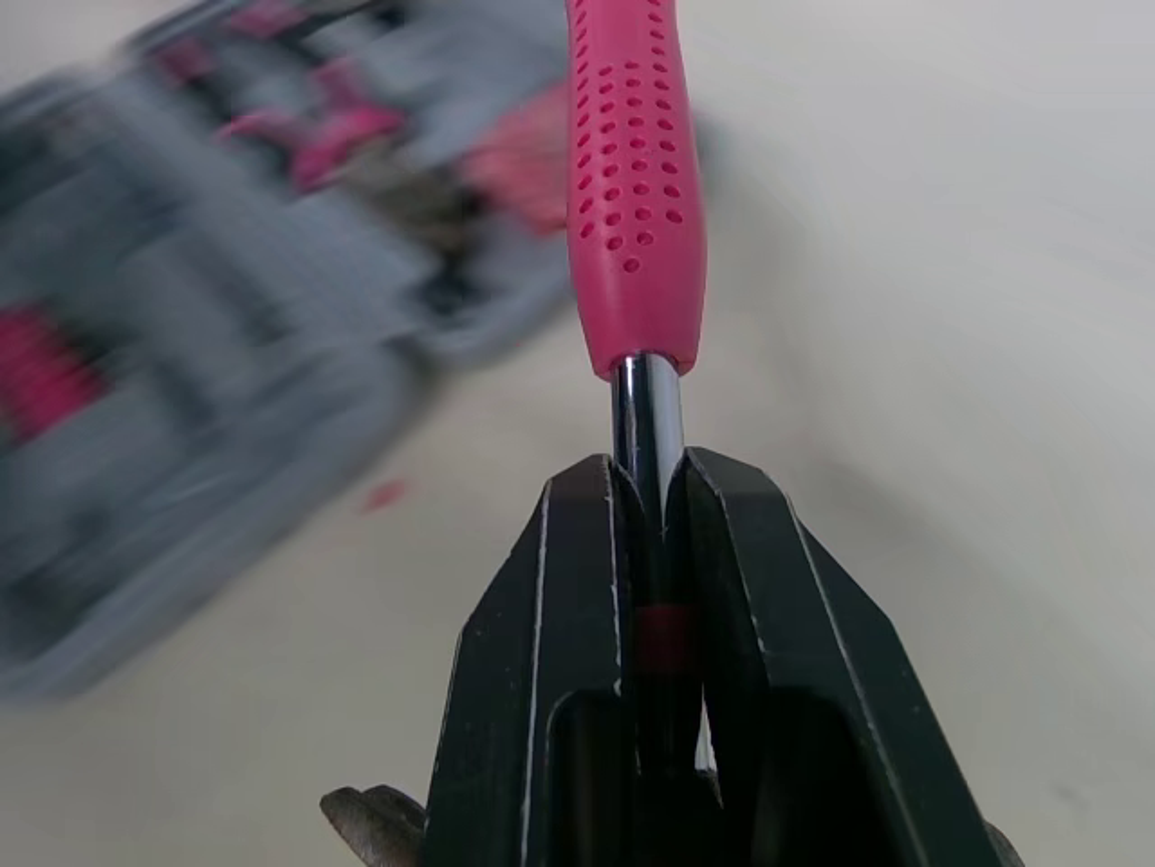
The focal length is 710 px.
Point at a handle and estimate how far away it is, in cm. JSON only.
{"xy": [636, 181], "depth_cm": 10.9}
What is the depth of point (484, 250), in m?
0.216
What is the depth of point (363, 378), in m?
0.198
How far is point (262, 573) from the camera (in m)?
0.177
